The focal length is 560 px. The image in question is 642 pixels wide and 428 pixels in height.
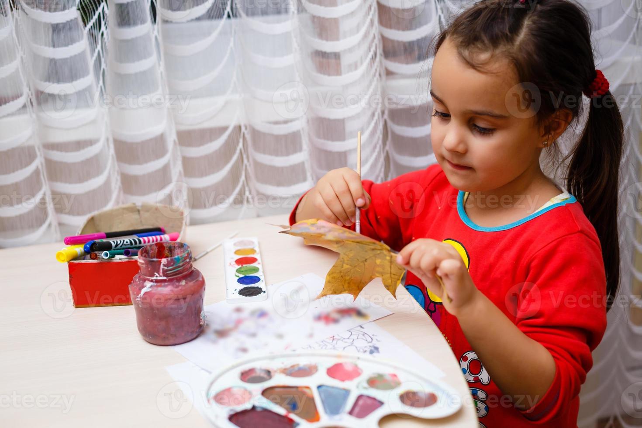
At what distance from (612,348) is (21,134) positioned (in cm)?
133

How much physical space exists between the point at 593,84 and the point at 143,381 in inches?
25.9

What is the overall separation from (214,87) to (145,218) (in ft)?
0.94

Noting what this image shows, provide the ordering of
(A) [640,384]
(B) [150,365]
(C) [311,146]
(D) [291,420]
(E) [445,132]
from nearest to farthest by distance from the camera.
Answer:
(D) [291,420] → (B) [150,365] → (E) [445,132] → (C) [311,146] → (A) [640,384]

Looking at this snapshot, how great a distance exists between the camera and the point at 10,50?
0.93 metres

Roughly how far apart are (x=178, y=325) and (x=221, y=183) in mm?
526

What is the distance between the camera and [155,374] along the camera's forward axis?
1.82 ft

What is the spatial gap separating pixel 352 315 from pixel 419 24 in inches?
25.6

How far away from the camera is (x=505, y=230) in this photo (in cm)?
76

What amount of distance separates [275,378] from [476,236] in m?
0.39

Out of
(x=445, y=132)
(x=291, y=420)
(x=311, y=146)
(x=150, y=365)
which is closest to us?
(x=291, y=420)

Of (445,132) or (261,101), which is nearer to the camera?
(445,132)

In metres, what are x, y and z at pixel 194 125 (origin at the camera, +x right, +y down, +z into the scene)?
(-0.24, -0.16, 1.03)

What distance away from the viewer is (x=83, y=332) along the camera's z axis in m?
0.64

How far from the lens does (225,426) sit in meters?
0.47

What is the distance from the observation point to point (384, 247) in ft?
2.07

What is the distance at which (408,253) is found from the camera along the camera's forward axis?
60cm

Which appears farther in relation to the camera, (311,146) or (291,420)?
(311,146)

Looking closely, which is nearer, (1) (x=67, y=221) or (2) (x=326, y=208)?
(2) (x=326, y=208)

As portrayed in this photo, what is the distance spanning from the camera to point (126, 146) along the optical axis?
1027 mm

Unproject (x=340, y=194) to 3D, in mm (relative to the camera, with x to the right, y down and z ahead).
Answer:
(29, -29, 820)

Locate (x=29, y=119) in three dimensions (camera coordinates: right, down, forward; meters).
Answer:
(-0.50, -0.16, 0.96)

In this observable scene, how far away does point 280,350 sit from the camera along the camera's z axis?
0.59 metres
